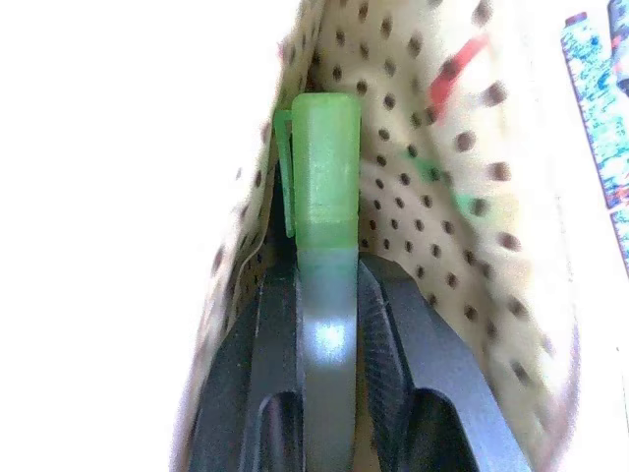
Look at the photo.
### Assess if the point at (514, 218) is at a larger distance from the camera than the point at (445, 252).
no

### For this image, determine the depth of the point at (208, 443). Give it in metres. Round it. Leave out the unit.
0.05

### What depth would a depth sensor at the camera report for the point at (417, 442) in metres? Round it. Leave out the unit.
0.06

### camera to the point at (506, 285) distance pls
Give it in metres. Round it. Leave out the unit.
0.07

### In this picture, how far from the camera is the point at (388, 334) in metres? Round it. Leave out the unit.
0.07

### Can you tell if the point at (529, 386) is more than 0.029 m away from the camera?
yes

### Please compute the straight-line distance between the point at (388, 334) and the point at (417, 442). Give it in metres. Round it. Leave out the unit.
0.02

